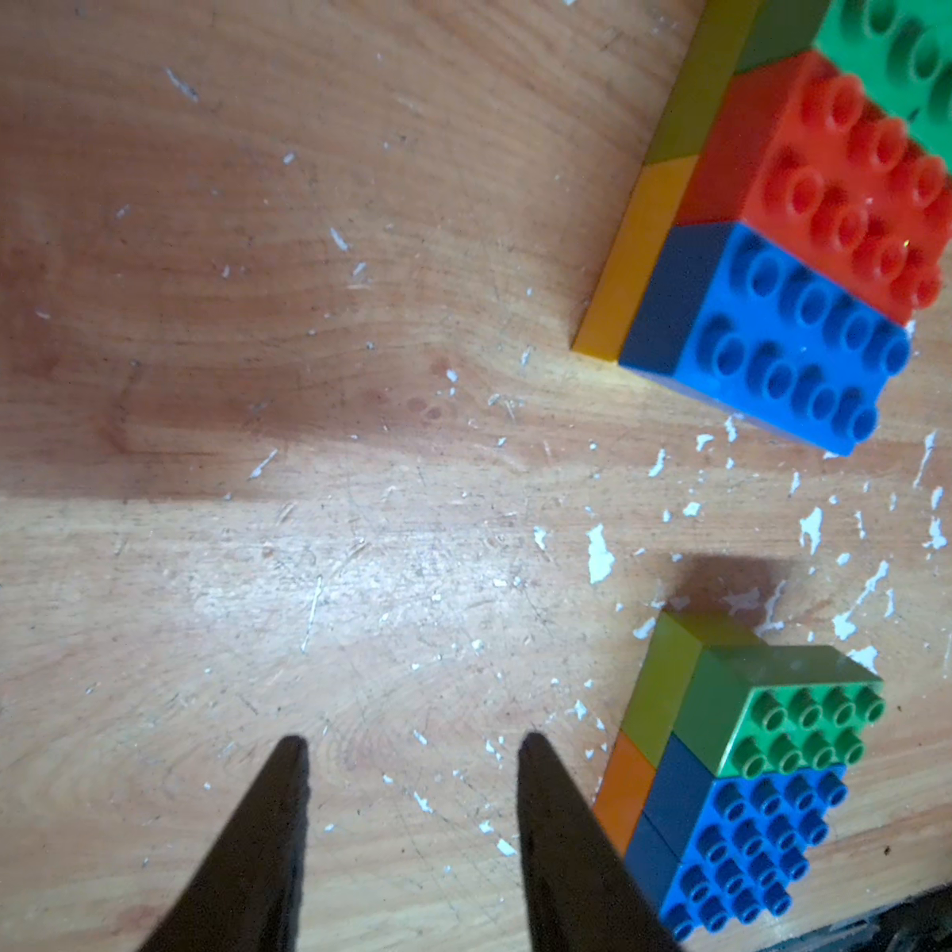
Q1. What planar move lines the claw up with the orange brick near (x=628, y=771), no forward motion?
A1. right: 8.0cm, down: 9.7cm

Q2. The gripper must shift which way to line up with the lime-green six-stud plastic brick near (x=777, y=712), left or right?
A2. right

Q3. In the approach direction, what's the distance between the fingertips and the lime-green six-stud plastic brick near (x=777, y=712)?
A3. 5.0cm

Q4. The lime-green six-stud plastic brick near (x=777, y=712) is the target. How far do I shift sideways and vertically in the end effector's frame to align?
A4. right: 11.1cm, down: 4.9cm

